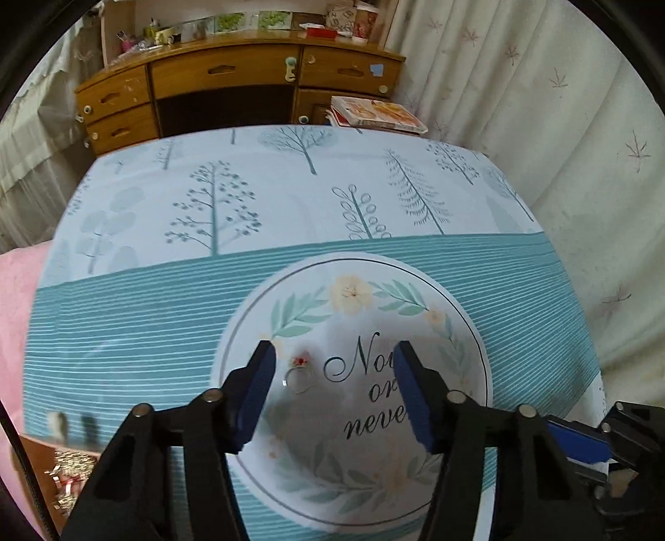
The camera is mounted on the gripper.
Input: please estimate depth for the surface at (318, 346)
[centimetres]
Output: The camera is 16.1 centimetres from the surface at (318, 346).
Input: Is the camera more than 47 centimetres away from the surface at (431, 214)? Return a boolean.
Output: False
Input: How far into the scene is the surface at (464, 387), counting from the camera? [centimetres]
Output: It's roughly 16.0 centimetres from the lens.
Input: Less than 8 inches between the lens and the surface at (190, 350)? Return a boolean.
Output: True
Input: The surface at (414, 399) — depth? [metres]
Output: Somewhere near 0.084 metres.
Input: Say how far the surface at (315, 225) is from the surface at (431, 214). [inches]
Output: About 4.9 inches apart.
